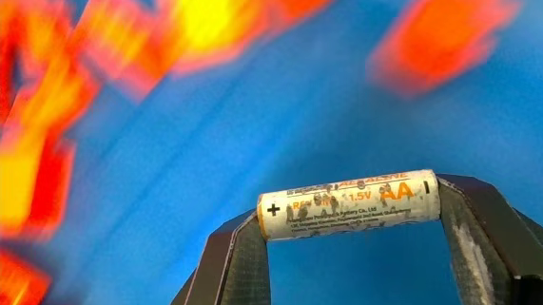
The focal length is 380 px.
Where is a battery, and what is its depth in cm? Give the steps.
Pixel: (385, 200)
Opposite edges: (259, 219), (437, 193)
Apparent size = √((437 - 259)² + (219 - 193)²) = 180 px
True size ≈ 4.6 cm
Distance from the camera = focal length · true size / apparent size = 380 · 4.6 / 180 = 9.7 cm
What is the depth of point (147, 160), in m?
0.163
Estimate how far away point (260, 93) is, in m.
0.162
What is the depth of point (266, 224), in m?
0.097
